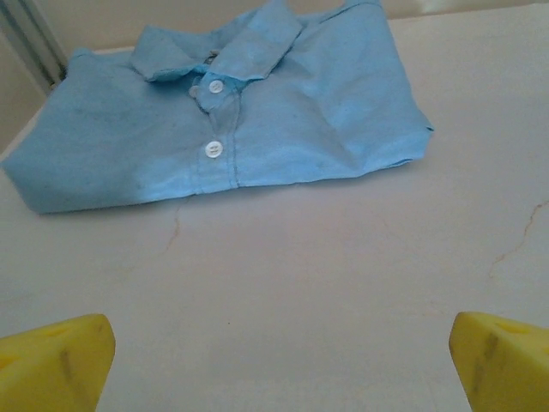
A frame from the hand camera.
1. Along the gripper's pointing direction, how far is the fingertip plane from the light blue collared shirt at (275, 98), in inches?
The fingertips would draw level with the light blue collared shirt at (275, 98) after a forward move of 7.0 inches.
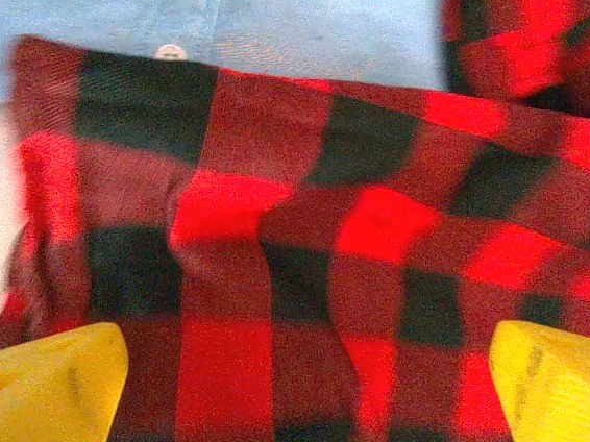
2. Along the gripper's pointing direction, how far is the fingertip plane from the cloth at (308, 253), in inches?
The fingertips would draw level with the cloth at (308, 253) after a forward move of 3.6 inches.
